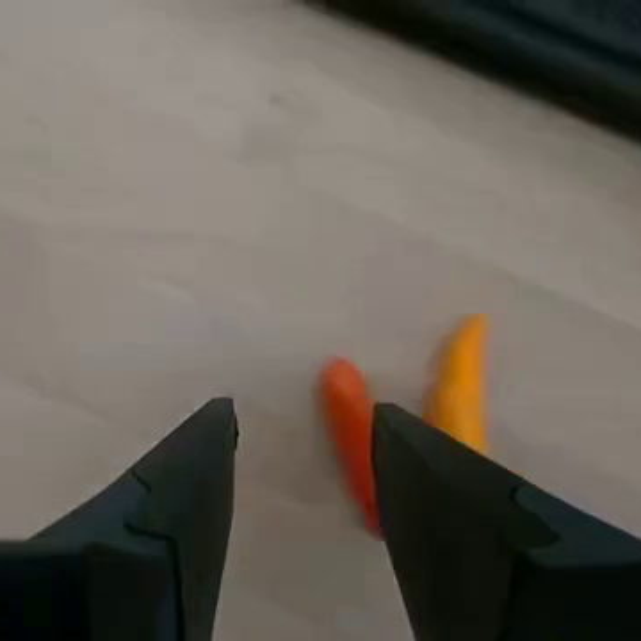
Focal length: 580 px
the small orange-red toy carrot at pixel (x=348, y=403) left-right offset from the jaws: 17 millimetres right
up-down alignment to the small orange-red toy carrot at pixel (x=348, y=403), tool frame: 27 millimetres down
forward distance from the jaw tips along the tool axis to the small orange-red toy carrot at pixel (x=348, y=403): 58 millimetres
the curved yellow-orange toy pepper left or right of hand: right
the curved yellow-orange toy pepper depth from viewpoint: 169 millimetres
